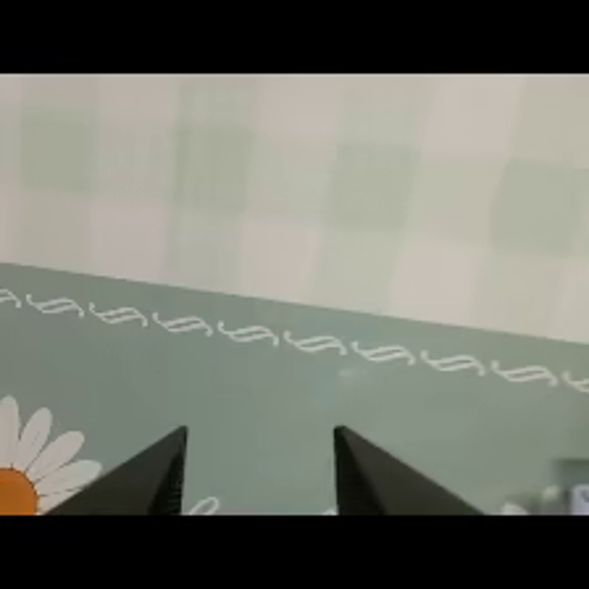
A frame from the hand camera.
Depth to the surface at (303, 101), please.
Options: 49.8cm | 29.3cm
29.3cm
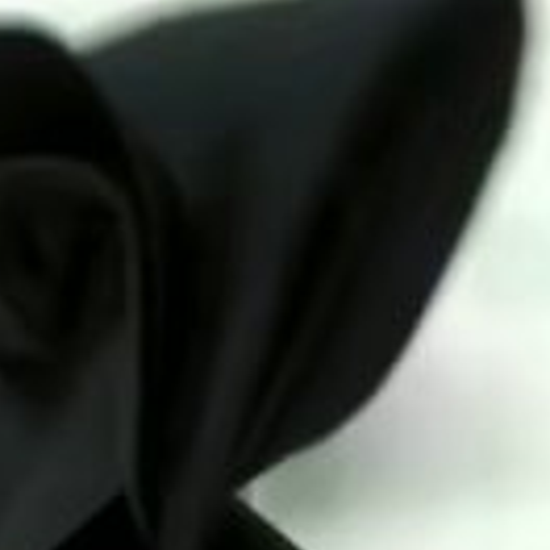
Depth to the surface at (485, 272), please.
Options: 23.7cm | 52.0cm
23.7cm
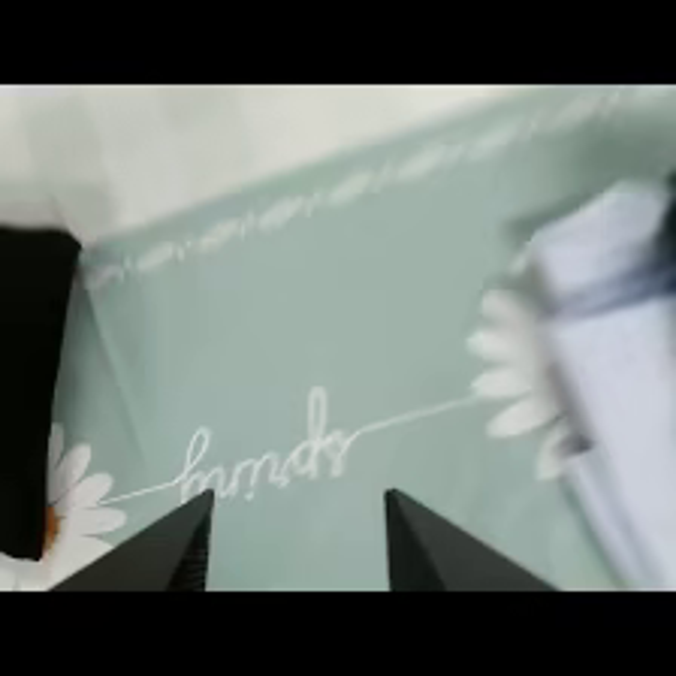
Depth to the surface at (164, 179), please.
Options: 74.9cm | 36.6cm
36.6cm
